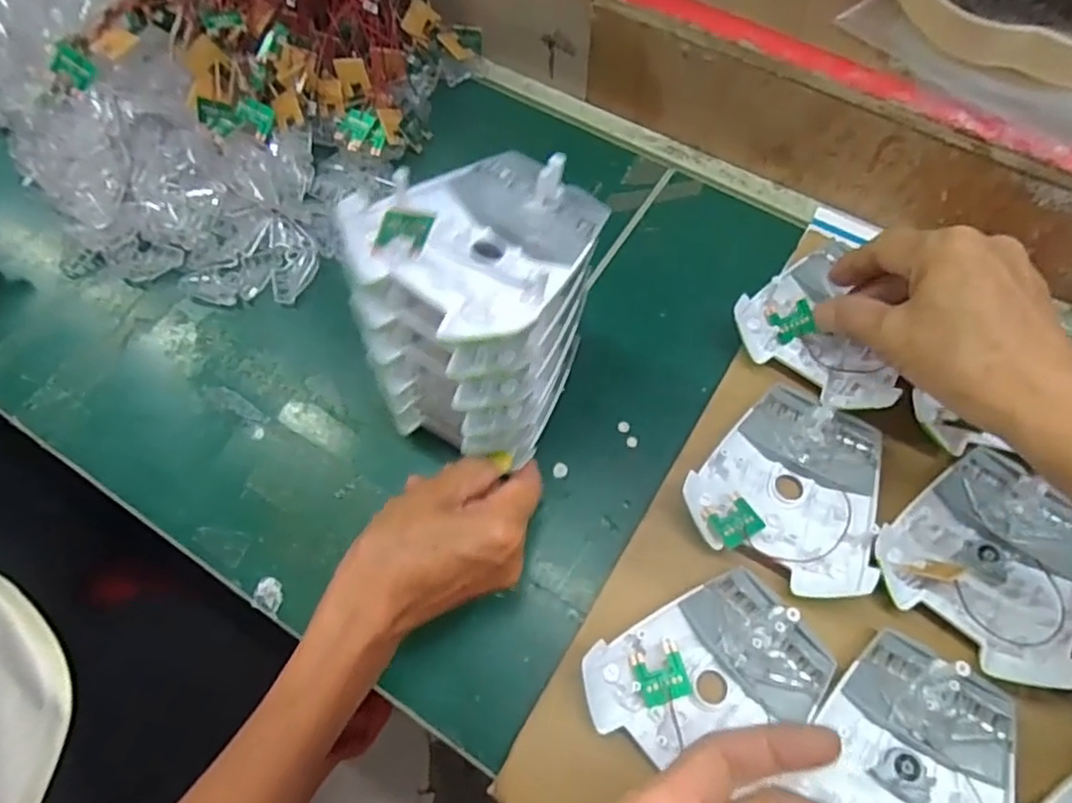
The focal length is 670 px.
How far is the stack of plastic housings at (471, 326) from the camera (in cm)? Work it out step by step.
Endpoints: (511, 150), (513, 465)
Physical size ≈ 16.9 cm
Size in pixels = √((513 − 511)² + (465 − 150)²) = 315 px
Distance = focal length × physical size ÷ size in pixels = 670 × 16.9 ÷ 315 = 35.9 cm
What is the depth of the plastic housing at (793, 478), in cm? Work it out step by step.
Endpoints: (794, 387), (794, 595)
Physical size ≈ 11.6 cm
Size in pixels = 595 − 387 = 208 px
Distance = focal length × physical size ÷ size in pixels = 670 × 11.6 ÷ 208 = 37.4 cm
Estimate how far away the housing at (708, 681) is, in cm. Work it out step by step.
Endpoints: (598, 731), (807, 627)
Physical size ≈ 11.5 cm
Size in pixels = √((807 − 598)² + (731 − 627)²) = 233 px
Distance = focal length × physical size ÷ size in pixels = 670 × 11.5 ÷ 233 = 33.1 cm
